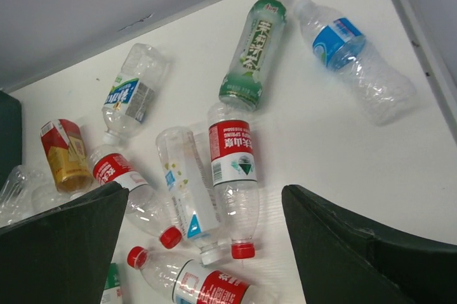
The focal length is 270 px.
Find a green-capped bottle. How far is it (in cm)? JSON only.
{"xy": [242, 85], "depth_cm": 40.4}
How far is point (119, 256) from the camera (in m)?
0.479
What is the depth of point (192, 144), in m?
0.433
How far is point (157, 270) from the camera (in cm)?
39.1
